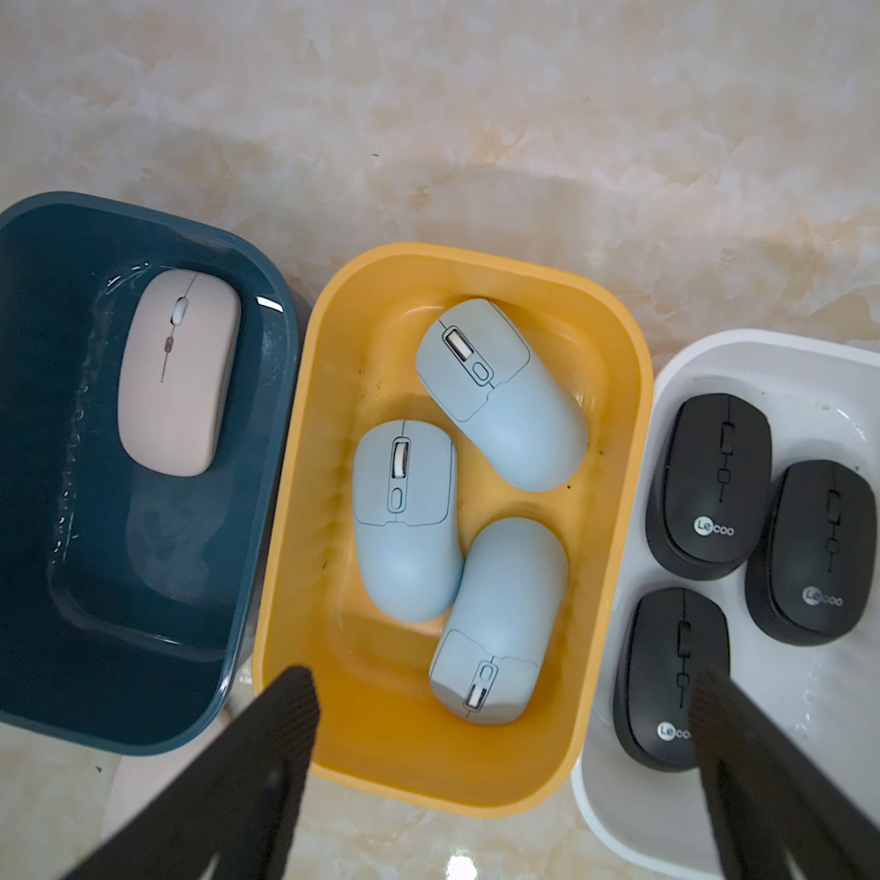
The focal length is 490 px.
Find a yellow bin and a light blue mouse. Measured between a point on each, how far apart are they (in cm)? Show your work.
Yellow bin: pixel (394, 746), depth: about 25.9 cm
Light blue mouse: pixel (404, 463), depth: about 26.5 cm
Gap in the image plane: about 13.9 cm
Depth gap = 26.5 - 25.9 = 0.6 cm
Straight-line distance = sqrt(gap in the image plane^2 + depth gap^2) = sqrt(13.9^2 + 0.6^2) = 13.9 cm
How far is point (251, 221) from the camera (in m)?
0.294
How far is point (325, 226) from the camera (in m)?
0.293
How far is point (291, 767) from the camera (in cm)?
8.3
